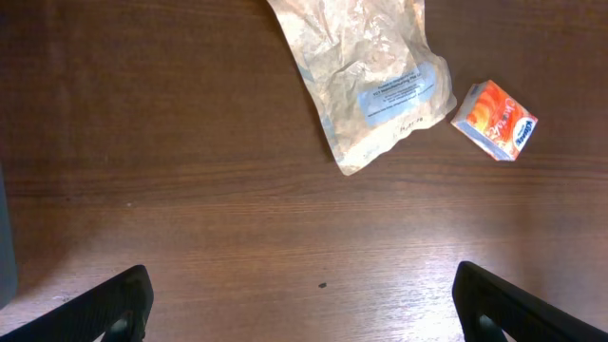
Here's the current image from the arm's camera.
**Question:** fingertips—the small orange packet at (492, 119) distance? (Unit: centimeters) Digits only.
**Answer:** 29.8

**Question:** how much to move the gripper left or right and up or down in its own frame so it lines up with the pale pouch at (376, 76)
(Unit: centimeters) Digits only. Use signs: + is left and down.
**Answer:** (-6.6, -2.6)

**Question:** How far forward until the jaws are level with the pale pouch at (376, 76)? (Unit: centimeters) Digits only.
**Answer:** 22.4

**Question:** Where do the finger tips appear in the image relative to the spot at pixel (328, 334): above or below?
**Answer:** above

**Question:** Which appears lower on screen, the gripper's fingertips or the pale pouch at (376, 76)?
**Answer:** the gripper's fingertips

